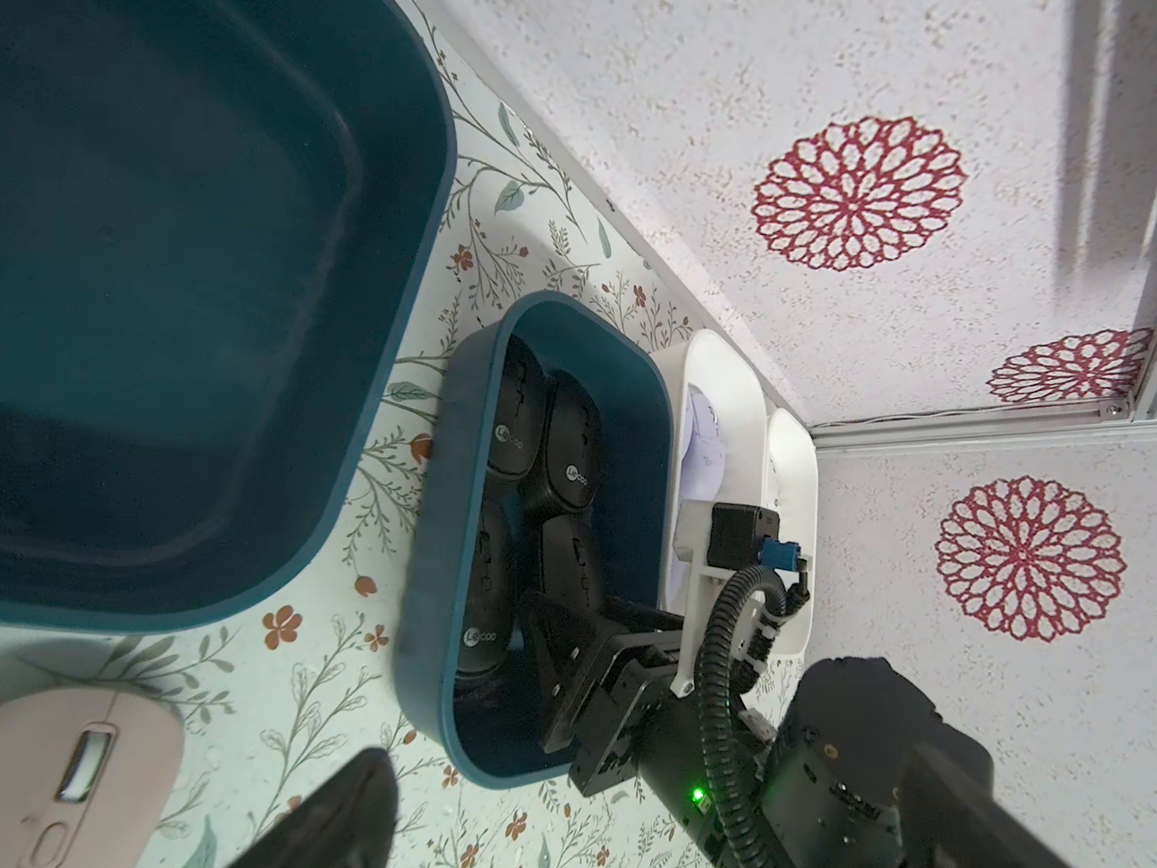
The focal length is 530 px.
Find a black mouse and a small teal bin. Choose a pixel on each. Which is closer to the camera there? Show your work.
Black mouse: at (561, 481), depth ≈ 35.1 cm
Small teal bin: at (625, 507), depth ≈ 39.6 cm
Depths: 35.1 < 39.6
Closer: black mouse
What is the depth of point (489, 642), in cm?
29.4
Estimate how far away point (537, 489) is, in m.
0.342
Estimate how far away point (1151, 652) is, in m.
0.644
